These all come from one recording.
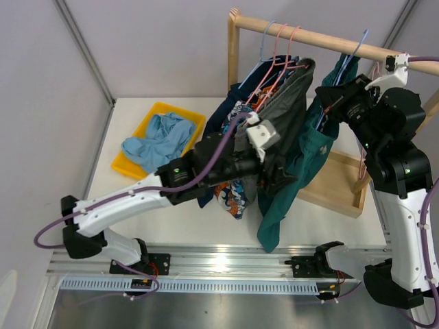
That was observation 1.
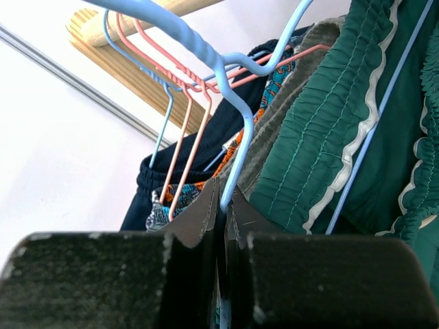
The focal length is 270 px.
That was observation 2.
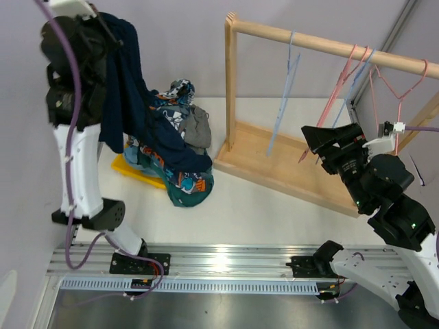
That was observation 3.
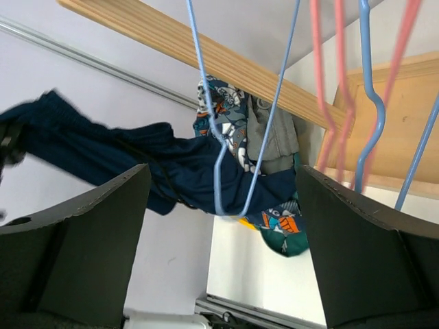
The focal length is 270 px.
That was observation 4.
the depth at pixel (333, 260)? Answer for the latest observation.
107 millimetres
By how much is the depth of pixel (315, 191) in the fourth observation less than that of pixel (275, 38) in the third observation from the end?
463 millimetres
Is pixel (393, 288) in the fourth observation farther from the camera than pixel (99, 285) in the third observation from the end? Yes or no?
yes
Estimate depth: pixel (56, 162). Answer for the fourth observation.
498 millimetres
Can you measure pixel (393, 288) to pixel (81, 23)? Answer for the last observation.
934 millimetres
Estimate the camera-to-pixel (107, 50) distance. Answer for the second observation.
314 millimetres
